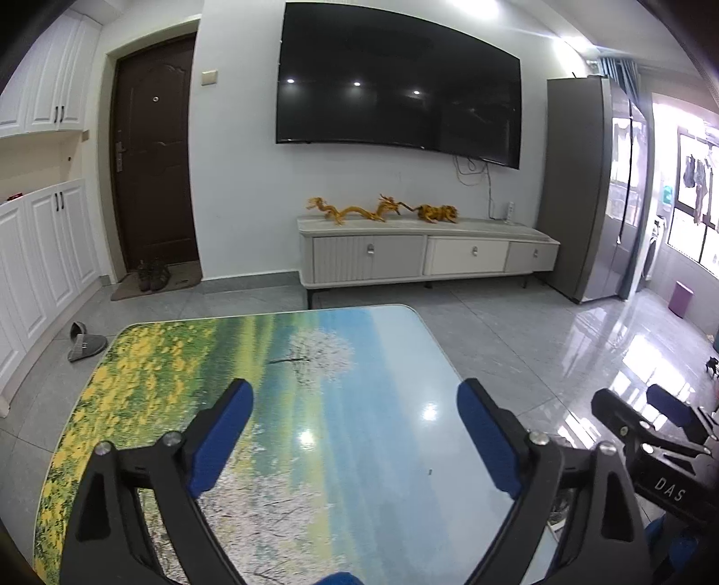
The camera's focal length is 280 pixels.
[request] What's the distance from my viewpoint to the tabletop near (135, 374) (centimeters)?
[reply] 31.6
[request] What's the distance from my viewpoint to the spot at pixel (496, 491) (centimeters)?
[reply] 20.4
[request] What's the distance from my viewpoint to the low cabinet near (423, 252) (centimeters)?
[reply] 140.7
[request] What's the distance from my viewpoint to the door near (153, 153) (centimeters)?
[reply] 146.0
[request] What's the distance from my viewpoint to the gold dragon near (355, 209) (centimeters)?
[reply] 138.8
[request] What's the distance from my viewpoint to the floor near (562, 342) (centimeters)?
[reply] 118.9
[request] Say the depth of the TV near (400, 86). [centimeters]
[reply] 112.8
